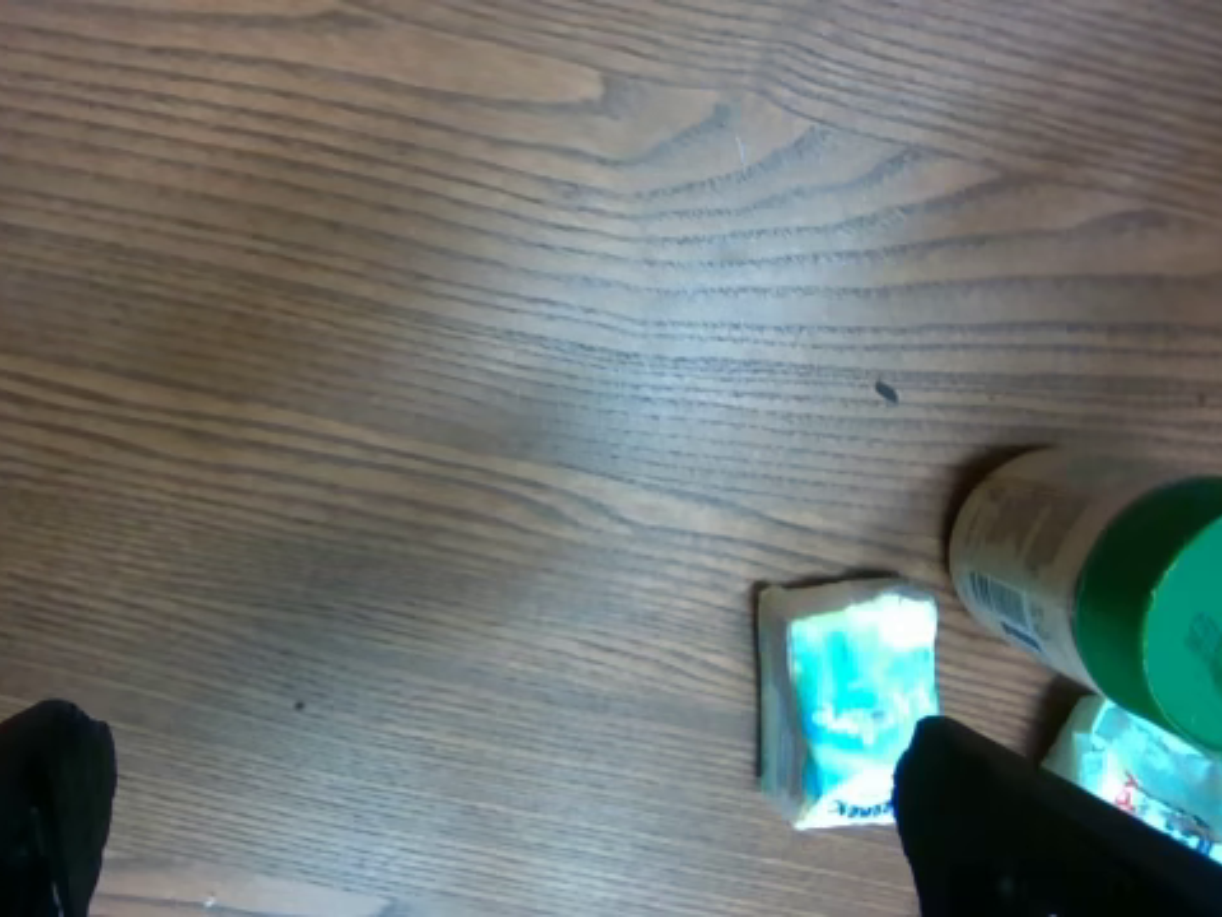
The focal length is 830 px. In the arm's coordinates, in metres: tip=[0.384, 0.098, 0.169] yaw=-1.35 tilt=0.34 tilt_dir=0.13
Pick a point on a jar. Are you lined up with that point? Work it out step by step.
Jar: at (1126, 559)
Going straight down, the gripper lands at: (477, 499)
Offset right in the image ≈ 0.159 m
Offset up in the image ≈ -0.001 m
Image right, in the arm's axes = (cos(yaw), sin(yaw)) = (cos(-1.35), sin(-1.35)) = (0.219, -0.976)
Image up, in the arm's axes = (-sin(yaw), cos(yaw)) = (0.976, 0.219)
Move = offset right * image right + offset up * image up = 0.159 * (0.219, -0.976) + (-0.001) * (0.976, 0.219) = (0.034, -0.155) m
Goal = tip + move = (0.384, 0.098) + (0.034, -0.155) = (0.418, -0.057) m
Distance to move = sqrt(0.034^2 + (-0.155)^2) = 0.159 m
Lined up (within 0.02 m)? 0.159 >= 0.02, so no
